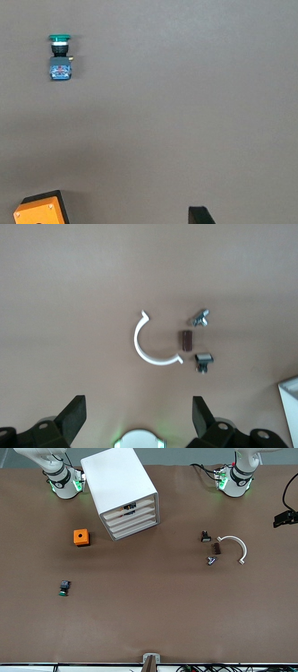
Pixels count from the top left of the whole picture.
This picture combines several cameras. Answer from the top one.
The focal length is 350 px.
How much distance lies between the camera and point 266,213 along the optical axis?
675 millimetres

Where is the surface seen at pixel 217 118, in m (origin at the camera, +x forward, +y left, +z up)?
(0.640, -0.120, -0.011)

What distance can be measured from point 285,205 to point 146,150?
272 millimetres

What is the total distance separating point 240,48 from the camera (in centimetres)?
62.2

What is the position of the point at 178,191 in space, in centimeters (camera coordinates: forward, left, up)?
(65.7, -5.2, -14.4)

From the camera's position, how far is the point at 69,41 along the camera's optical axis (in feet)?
1.97

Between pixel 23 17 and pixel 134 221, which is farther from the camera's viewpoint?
pixel 134 221

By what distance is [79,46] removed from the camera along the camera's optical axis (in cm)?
60.1

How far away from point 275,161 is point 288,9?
270 mm

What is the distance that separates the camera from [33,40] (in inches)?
23.38

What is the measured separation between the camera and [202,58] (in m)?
0.62

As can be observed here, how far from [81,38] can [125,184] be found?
0.28 meters

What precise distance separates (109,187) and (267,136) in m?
0.30

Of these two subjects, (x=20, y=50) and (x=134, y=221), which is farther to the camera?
(x=134, y=221)

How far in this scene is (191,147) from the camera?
2.117 ft

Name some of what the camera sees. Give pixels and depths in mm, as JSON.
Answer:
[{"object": "orange box", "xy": [41, 223], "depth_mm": 585}, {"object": "green-capped button", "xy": [58, 55], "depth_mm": 580}]

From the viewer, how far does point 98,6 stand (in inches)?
23.32
